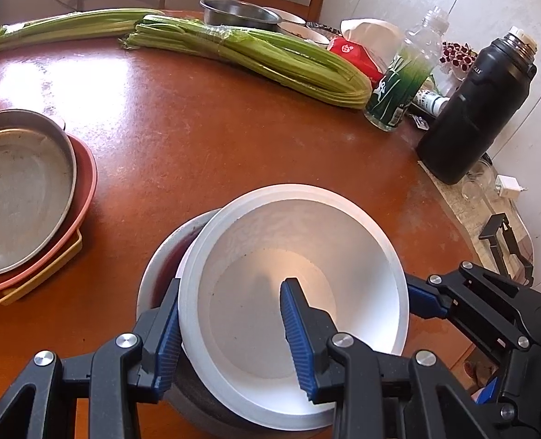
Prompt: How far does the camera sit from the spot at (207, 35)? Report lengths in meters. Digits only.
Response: 0.35

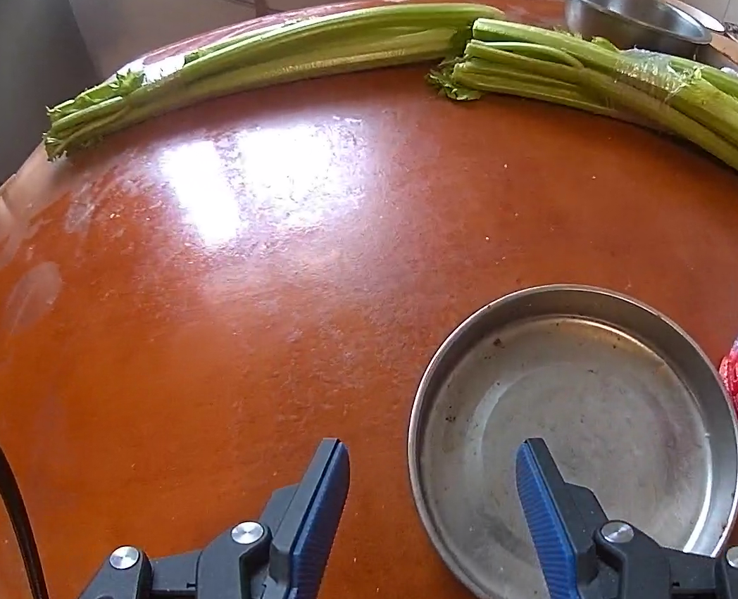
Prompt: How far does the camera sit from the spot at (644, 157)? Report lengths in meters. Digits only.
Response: 0.25

